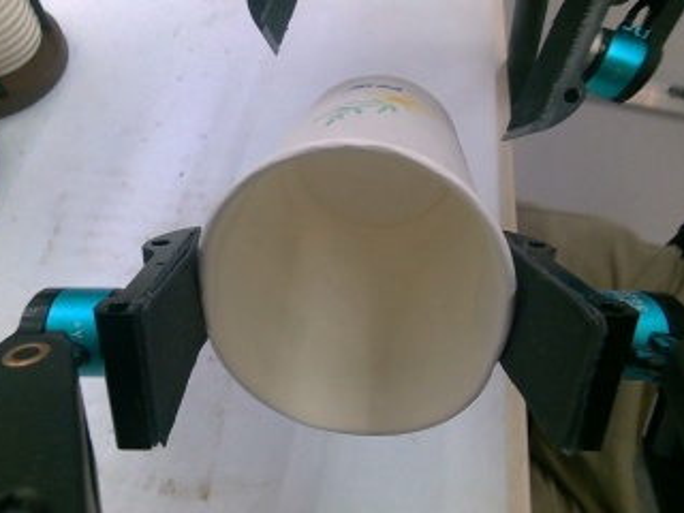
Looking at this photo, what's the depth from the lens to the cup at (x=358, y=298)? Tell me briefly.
13.5 cm.
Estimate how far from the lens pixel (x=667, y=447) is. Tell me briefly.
Its depth is about 7.2 cm.
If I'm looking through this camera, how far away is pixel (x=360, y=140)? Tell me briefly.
8.1 cm, roughly.
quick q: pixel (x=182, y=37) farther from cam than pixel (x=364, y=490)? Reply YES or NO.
YES
